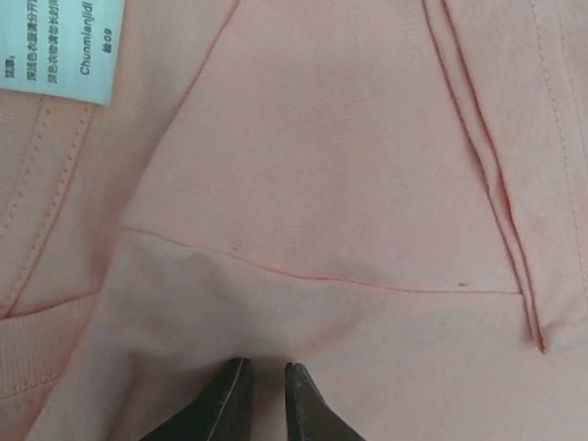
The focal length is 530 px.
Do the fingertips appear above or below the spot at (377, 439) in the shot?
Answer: The fingertips appear above the spot at (377, 439) in the shot.
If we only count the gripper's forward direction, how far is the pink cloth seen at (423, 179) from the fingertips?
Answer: Roughly 1.6 inches ahead of the tips.
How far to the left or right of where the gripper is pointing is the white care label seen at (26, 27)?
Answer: 1.9 inches left or so.
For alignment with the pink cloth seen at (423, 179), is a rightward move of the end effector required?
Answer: yes
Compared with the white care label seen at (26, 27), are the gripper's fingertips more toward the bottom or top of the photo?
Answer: The gripper's fingertips are closer to the bottom edge than the white care label seen at (26, 27).
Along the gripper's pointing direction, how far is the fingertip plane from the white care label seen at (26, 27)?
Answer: The white care label seen at (26, 27): 1.4 inches.
